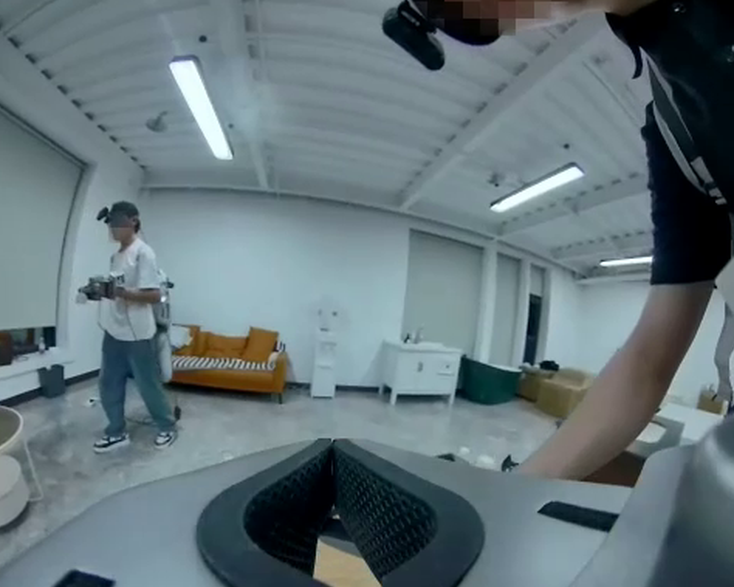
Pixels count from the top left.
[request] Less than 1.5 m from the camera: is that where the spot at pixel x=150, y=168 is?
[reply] no
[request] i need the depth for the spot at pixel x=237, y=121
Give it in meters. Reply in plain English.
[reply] 1.89 m or so.
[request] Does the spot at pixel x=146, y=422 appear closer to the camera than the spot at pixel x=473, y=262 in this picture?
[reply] yes
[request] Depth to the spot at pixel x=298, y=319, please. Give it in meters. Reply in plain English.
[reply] Roughly 3.04 m.
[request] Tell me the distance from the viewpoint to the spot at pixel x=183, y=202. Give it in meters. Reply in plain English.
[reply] Around 2.69 m.
